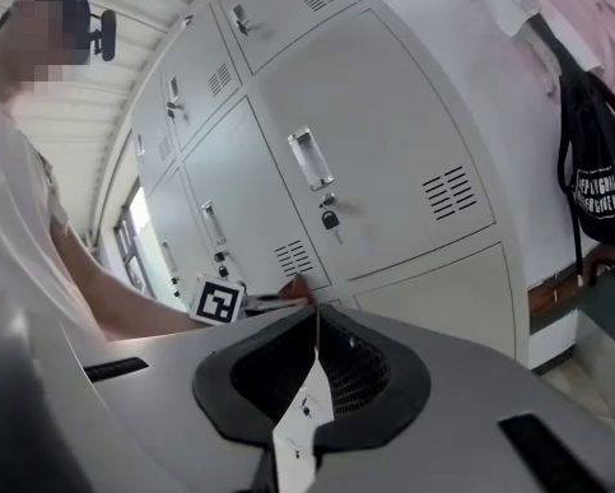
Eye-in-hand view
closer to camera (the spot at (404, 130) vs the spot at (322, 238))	the spot at (404, 130)
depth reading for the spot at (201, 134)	15.3 inches
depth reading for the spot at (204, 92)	14.0 inches
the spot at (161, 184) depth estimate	20.4 inches
